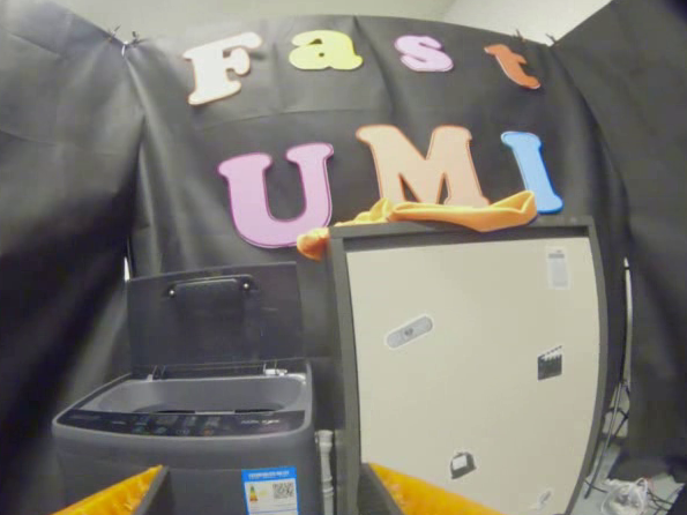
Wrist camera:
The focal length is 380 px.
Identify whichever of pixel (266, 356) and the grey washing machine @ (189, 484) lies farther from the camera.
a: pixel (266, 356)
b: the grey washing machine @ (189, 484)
a
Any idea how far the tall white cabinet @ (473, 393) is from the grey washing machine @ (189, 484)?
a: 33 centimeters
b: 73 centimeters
a
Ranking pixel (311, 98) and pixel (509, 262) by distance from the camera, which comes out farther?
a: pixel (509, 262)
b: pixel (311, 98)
b
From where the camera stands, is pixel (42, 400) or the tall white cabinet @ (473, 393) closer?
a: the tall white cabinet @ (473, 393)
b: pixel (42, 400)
a
